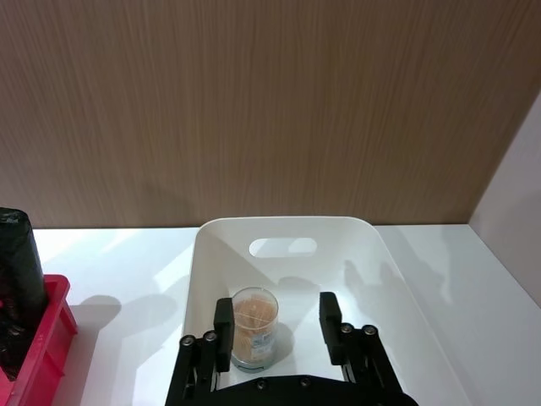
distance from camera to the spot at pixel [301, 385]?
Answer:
Approximately 10.6 cm.
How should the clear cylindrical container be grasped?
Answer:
Gently, by its sides, keeping it upright.
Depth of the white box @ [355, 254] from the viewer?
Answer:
The depth is 36.1 cm.
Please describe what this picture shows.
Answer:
A black two-fingered gripper is positioned over a white bin holding a clear cylindrical container with tan contents, with a red bin holding a black object to the left and a wood-grain panel behind.
